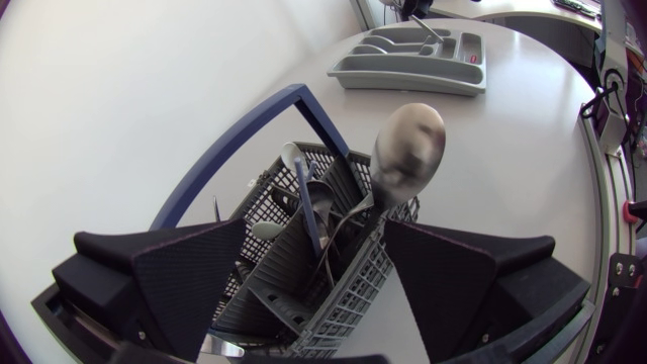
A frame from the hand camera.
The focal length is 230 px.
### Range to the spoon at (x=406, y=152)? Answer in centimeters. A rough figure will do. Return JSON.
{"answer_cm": 12}

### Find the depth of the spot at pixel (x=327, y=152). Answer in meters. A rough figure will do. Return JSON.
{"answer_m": 0.24}

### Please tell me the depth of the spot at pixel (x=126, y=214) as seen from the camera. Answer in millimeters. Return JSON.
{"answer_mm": 470}

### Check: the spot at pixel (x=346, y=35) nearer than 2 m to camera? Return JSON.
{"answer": true}

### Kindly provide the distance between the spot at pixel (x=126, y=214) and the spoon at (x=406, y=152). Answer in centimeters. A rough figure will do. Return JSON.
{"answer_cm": 69}

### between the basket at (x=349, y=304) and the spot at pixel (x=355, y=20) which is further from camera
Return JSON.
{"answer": "spot at pixel (x=355, y=20)"}

